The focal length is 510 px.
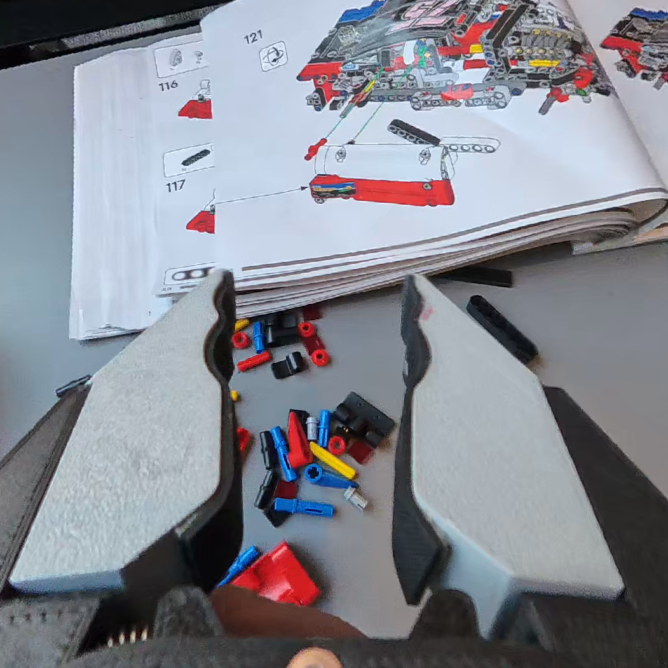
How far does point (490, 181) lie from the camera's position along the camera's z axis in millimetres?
240

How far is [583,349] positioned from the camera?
0.24 m

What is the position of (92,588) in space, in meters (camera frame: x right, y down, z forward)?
(-0.029, 0.031, 0.062)

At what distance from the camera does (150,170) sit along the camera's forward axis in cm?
27.8

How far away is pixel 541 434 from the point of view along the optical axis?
0.275 ft

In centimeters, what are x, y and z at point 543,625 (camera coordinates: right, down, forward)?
(2.4, 3.3, 5.9)

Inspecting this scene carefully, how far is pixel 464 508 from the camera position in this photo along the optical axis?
2.83 inches

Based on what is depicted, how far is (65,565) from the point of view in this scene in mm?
63

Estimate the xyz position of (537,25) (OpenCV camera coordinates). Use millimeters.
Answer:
(103, -157, 260)

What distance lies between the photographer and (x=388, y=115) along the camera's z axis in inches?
10.50

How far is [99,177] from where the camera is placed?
28.0cm

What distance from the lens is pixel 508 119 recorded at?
0.821 feet
